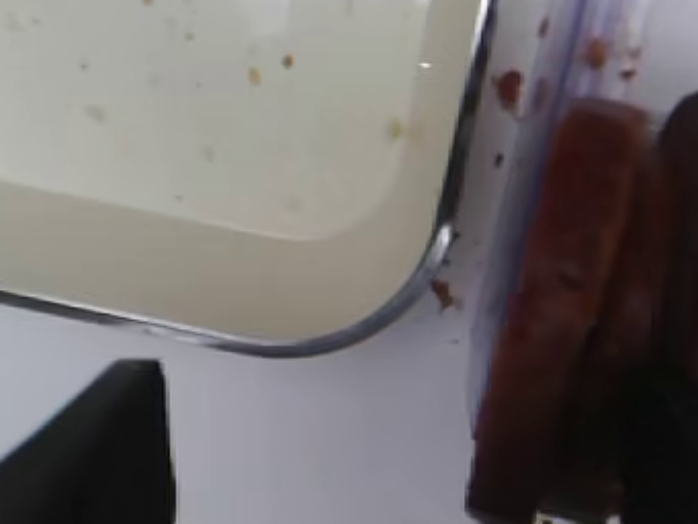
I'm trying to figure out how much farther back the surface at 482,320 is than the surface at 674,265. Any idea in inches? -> 2.7
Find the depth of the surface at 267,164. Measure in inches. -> 7.0
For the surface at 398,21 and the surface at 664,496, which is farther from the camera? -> surface at 398,21
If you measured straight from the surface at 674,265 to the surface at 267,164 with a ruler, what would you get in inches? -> 3.2
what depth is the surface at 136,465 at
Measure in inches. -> 4.3
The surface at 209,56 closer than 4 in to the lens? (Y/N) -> N
